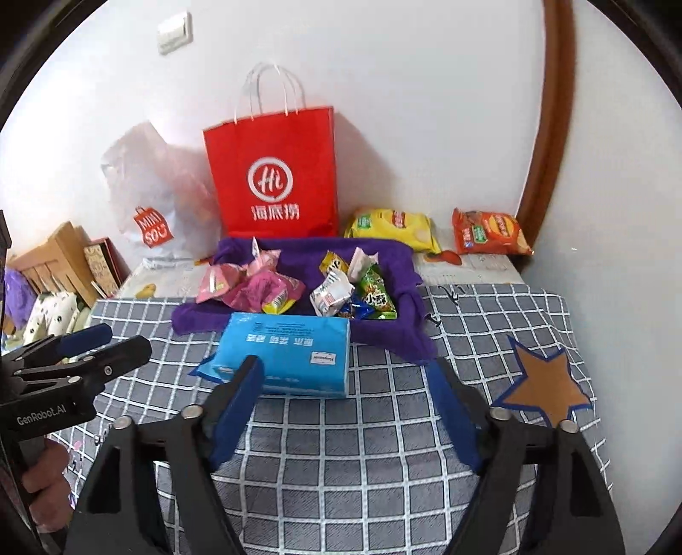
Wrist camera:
* **the spot at (x=478, y=239) depth value:** 50.3 cm
* **distance from camera to the spot at (x=484, y=147):** 45.4 cm
* **3D distance between the spot at (x=484, y=147) and the spot at (x=351, y=403):** 55.8 cm
* **Euclidean the spot at (x=520, y=232)–the spot at (x=402, y=111):** 37.5 cm
* **closer to camera (the spot at (x=351, y=403) vs the spot at (x=402, y=111)):** the spot at (x=351, y=403)
* **the spot at (x=520, y=232) vs the spot at (x=297, y=476) nearer:** the spot at (x=297, y=476)
* **depth of the spot at (x=194, y=311):** 35.2 cm
